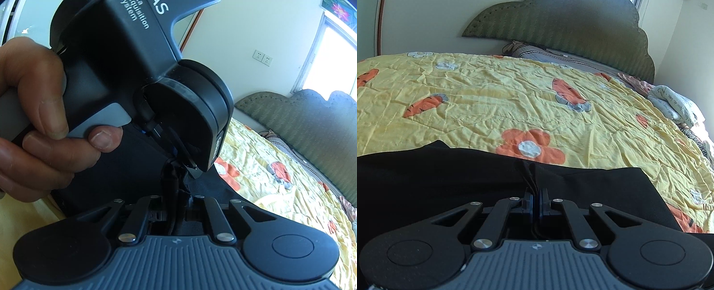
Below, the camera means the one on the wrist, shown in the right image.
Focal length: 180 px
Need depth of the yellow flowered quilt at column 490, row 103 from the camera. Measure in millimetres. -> ~334 millimetres
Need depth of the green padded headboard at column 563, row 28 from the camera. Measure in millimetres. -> ~1249 millimetres
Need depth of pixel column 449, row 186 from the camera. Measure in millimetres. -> ~169 millimetres
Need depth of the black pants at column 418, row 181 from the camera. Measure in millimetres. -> ~159 millimetres
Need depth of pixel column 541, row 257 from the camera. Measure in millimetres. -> ~53 millimetres
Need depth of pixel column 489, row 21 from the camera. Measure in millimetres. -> ~1083 millimetres
